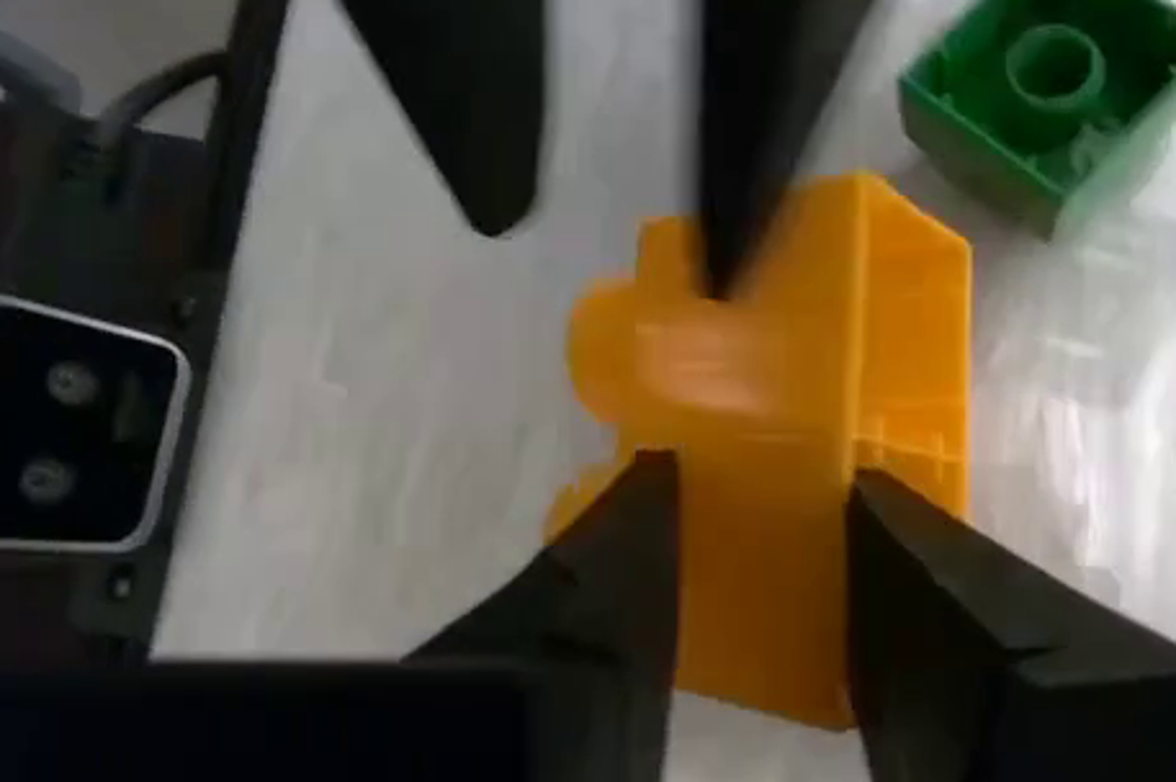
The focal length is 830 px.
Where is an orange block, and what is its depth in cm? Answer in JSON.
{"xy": [793, 379], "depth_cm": 9.4}
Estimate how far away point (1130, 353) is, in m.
0.117
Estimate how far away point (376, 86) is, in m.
0.165
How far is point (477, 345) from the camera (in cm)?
14.8
